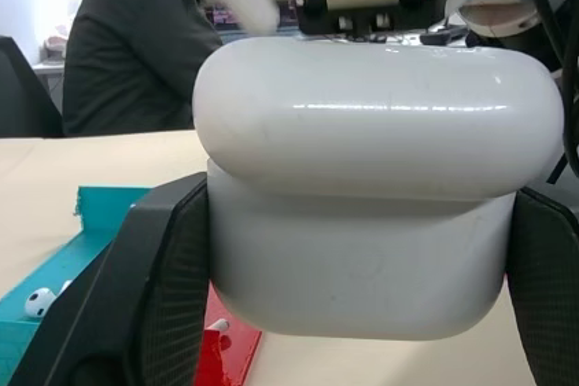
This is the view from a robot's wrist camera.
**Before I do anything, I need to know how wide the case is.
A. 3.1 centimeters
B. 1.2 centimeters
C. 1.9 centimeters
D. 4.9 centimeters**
D

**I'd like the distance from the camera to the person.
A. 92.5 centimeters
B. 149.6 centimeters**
A

